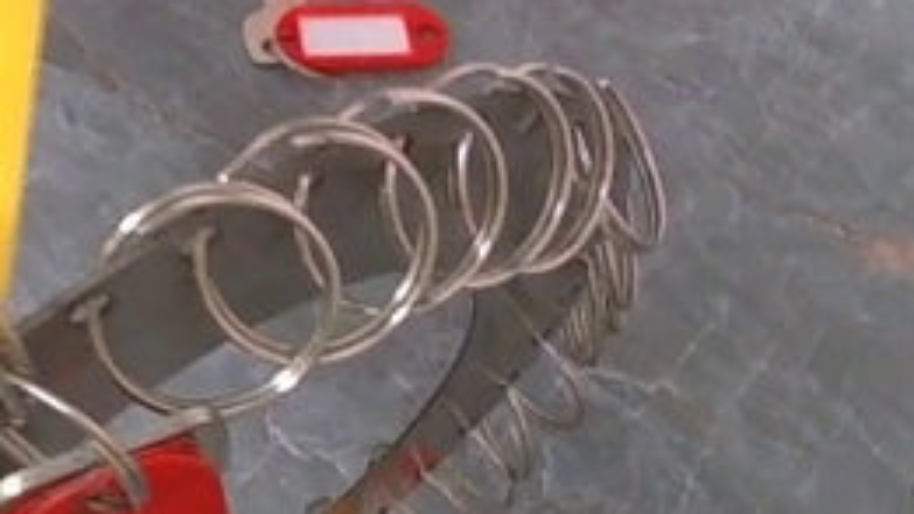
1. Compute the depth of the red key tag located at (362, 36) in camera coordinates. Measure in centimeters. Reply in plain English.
Roughly 38.1 cm.
